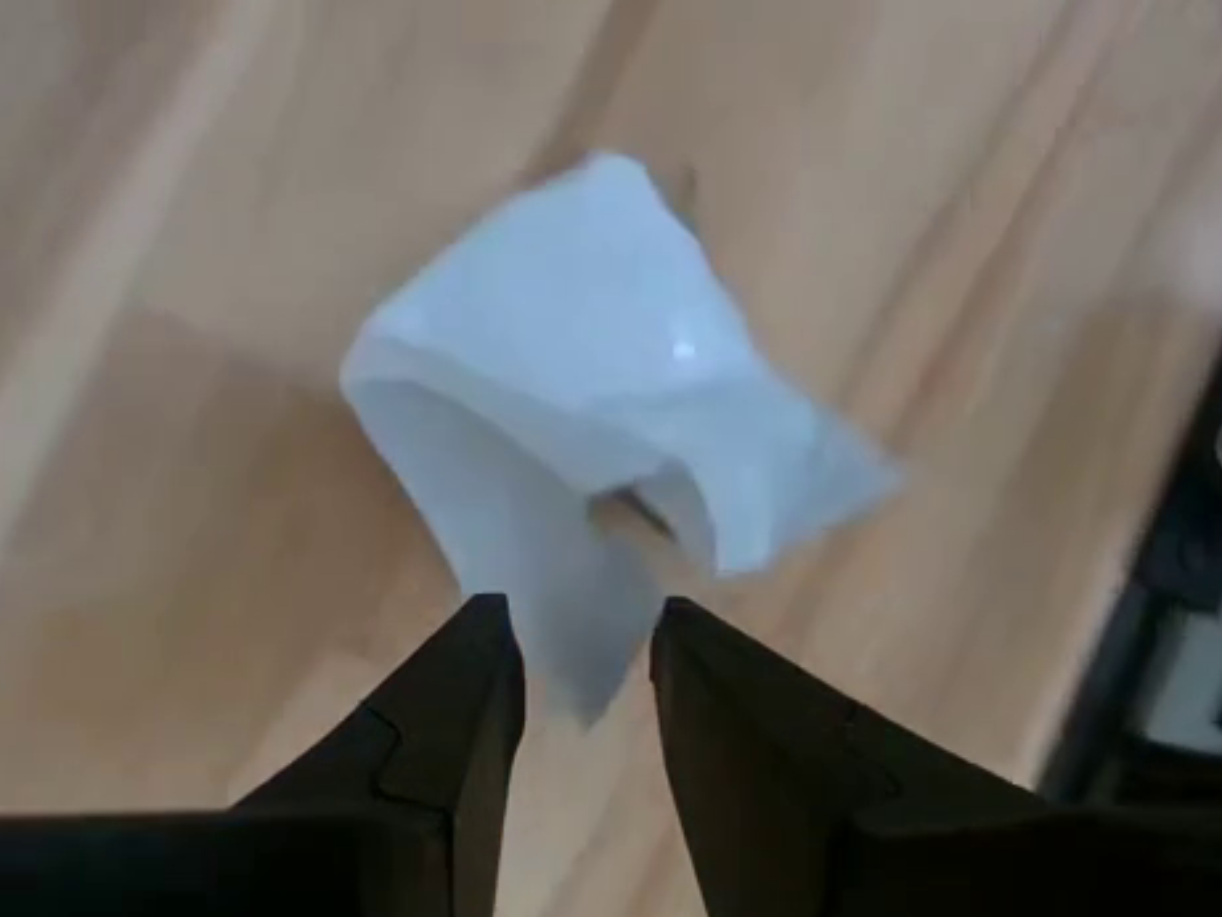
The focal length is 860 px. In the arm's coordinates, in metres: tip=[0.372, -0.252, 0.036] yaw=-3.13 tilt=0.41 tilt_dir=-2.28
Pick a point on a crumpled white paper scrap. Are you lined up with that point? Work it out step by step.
Crumpled white paper scrap: pixel (584, 438)
Spot straight below the gripper: (524, 598)
Offset right in the image ≈ 0.008 m
Offset up in the image ≈ 0.025 m
Image right, in the arm's axes = (cos(yaw), sin(yaw)) = (cos(-3.13), sin(-3.13)) = (-1.000, -0.012)
Image up, in the arm's axes = (-sin(yaw), cos(yaw)) = (0.012, -1.000)
Move = offset right × image right + offset up × image up = 0.008 × (-1.000, -0.012) + 0.025 × (0.012, -1.000) = (-0.008, -0.025) m
Goal = tip + move = (0.372, -0.252) + (-0.008, -0.025) = (0.364, -0.277) m
Length of the move = √((-0.008)² + (-0.025)²) = 0.026 m
Lined up (within 0.02 m)? 0.026 ≥ 0.02, so no
